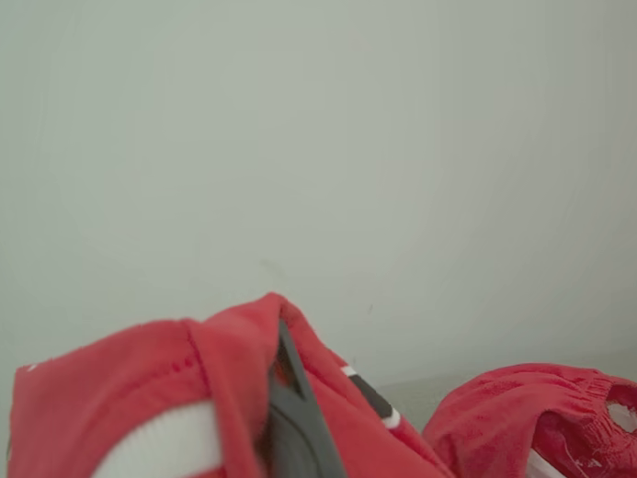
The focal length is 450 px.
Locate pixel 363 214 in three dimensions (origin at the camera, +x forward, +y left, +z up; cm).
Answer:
(71.9, -6.6, 3.6)

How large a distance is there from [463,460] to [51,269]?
619mm

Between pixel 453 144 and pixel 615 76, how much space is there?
26.6 centimetres

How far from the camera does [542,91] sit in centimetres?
74.0

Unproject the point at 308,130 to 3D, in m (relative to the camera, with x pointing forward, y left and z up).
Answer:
(0.683, 0.018, 0.155)

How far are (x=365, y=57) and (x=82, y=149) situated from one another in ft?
1.381

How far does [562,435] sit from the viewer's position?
28.6cm

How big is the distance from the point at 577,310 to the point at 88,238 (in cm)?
81.5

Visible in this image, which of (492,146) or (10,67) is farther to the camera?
(492,146)

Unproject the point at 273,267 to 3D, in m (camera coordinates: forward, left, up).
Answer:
(0.706, 0.072, -0.043)

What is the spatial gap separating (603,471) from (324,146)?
20.53 inches

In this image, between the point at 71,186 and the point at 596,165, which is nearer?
the point at 71,186

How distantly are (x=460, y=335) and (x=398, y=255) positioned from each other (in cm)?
18.6

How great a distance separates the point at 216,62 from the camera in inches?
25.40

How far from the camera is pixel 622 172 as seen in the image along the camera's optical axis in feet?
2.583

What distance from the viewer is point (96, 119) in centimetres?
62.4

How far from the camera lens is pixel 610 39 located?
74.6cm

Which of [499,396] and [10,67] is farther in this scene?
[10,67]

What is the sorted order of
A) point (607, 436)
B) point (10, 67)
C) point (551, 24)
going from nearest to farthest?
point (607, 436) < point (10, 67) < point (551, 24)

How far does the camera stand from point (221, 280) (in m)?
0.694

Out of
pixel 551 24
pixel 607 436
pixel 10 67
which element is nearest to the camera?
pixel 607 436

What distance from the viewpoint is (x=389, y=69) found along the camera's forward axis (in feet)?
2.270

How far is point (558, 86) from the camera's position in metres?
0.744
